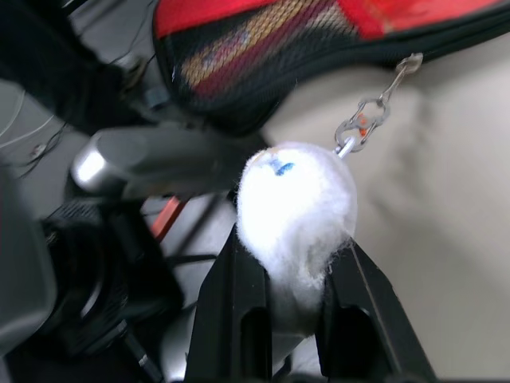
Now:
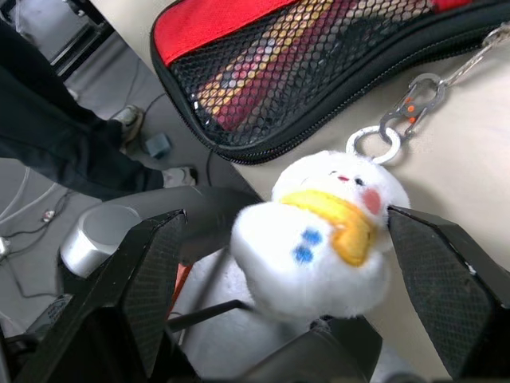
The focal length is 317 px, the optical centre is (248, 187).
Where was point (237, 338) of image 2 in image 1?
hidden
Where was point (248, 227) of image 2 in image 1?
moved
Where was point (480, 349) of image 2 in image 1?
on the gripper
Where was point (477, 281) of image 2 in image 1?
on the gripper
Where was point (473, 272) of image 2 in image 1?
on the gripper
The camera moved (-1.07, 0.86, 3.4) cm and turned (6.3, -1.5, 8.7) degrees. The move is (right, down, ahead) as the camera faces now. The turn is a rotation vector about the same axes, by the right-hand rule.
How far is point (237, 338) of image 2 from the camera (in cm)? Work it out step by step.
Match in image 1: hidden, so can't triangulate
Estimated depth ≈ 88.0 cm
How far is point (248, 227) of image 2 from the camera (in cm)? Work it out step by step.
Match in image 1: it moved, so can't triangulate
Estimated depth ≈ 10.2 cm
